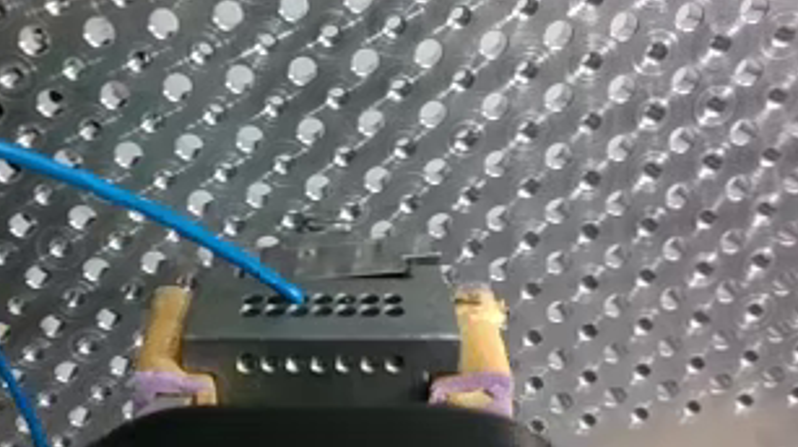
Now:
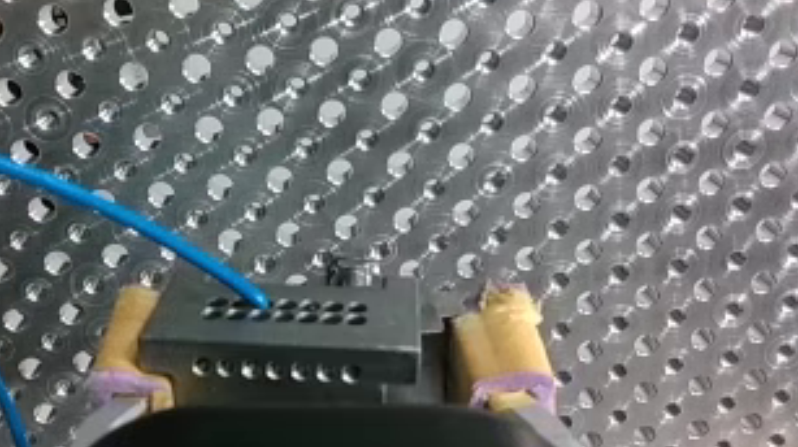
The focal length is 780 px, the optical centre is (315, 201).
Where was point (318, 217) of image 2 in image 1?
[288, 177]
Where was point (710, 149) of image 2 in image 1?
[681, 106]
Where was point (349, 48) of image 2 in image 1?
[319, 3]
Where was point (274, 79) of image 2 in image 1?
[242, 35]
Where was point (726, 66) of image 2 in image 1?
[697, 21]
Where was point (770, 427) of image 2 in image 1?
[739, 387]
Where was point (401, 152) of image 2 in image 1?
[372, 110]
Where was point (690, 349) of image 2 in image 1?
[660, 309]
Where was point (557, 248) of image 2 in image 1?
[528, 207]
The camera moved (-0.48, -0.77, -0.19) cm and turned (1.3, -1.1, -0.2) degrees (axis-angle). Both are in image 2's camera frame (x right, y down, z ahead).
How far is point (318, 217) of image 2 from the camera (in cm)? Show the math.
In image 1: (288, 177)
Lens distortion: small
Without the rotation = (288, 177) rotated by (-1.3, 1.1, 0.2) degrees = (303, 195)
Parallax in y = 195 − 217 = -22 px
Pixels from centre = 195 − 201 = -6 px
Depth = (focal length × move down − pixels from centre × move ahead) / parallax = (780 × (-0.77) − (-6) × (-0.19)) / (-22) = (-600.6 − 1.14) / (-22) = -601.74 / (-22) = 27.4 cm
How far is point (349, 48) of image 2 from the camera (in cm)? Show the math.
In image 1: (319, 3)
Lens distortion: small
Without the rotation = (319, 3) rotated by (-1.3, 1.1, 0.2) degrees = (335, 22)
Parallax in y = 22 − 48 = -26 px
Pixels from centre = 22 − 201 = -179 px
Depth = (focal length × move down − pixels from centre × move ahead) / parallax = (780 × (-0.77) − (-179) × (-0.19)) / (-26) = (-600.6 − 34.01) / (-26) = -634.61 / (-26) = 24.4 cm
